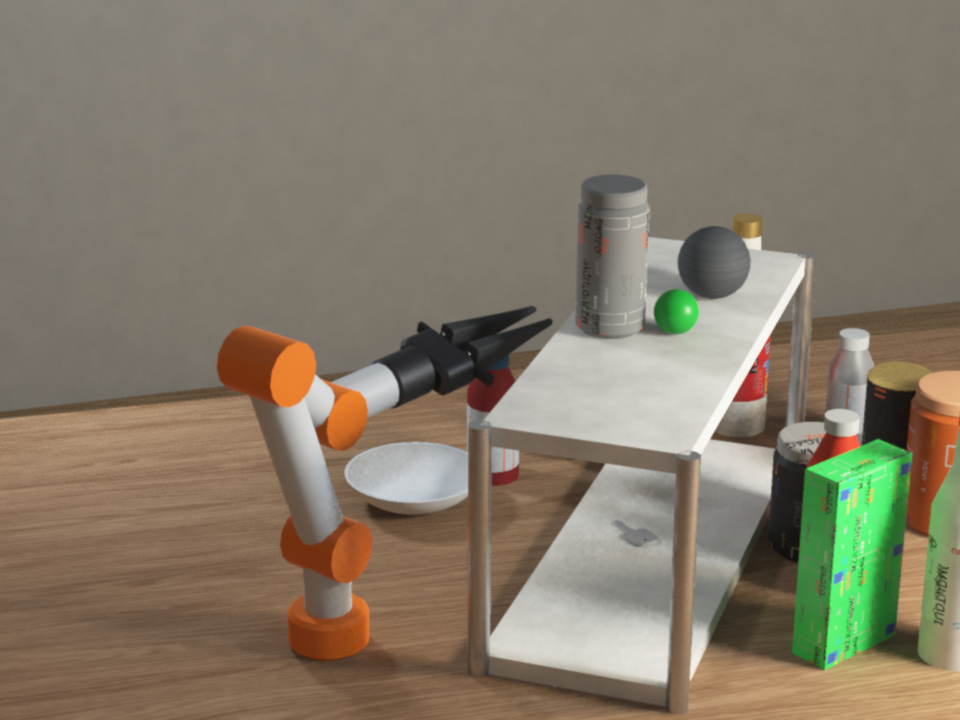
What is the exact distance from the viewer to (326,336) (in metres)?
4.516

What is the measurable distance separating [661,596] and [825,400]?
51.7 cm

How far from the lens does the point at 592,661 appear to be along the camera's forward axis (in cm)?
176.6

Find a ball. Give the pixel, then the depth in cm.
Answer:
(676, 311), 185.1 cm

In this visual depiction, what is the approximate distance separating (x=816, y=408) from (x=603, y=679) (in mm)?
639

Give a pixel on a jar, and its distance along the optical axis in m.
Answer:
[612, 256], 1.828 m

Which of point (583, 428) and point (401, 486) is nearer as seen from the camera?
point (583, 428)

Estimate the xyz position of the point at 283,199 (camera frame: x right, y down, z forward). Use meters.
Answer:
(-0.404, -0.330, 4.372)

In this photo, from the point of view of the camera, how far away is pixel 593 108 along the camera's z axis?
14.778 feet

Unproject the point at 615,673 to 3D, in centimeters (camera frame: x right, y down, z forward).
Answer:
(11.1, 25.8, 174.9)

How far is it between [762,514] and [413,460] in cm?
35.5

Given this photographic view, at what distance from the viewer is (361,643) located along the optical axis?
5.926ft

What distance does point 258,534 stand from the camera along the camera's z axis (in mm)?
2012

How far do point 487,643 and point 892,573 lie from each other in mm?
352

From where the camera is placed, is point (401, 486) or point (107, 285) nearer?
point (401, 486)

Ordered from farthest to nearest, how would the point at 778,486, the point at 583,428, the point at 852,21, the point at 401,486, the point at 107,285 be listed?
1. the point at 852,21
2. the point at 107,285
3. the point at 401,486
4. the point at 778,486
5. the point at 583,428

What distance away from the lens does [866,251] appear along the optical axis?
4.840m

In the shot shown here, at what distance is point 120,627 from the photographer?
184.9 cm

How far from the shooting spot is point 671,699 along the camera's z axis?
5.645 feet
